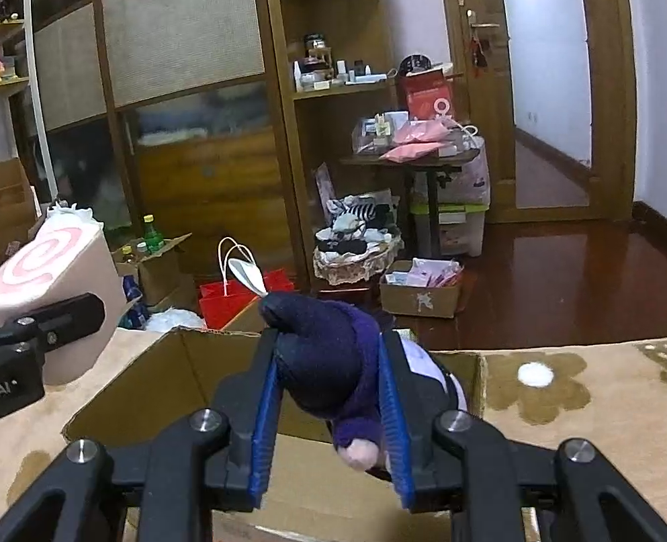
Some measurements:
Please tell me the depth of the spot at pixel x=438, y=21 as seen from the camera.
1509 millimeters
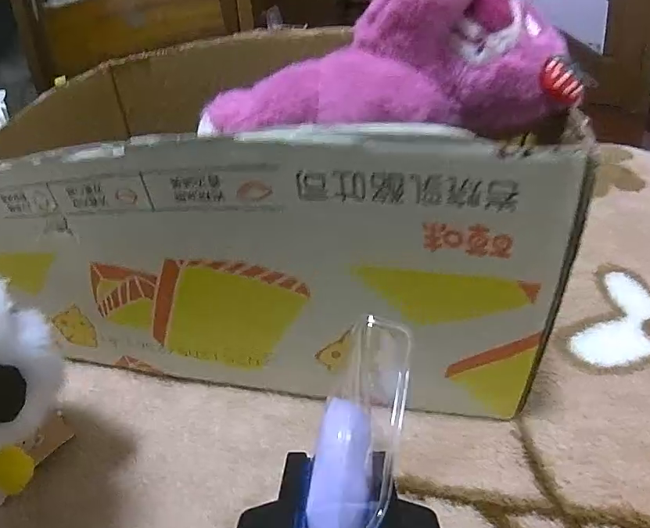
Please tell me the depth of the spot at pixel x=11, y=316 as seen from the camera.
125 millimeters
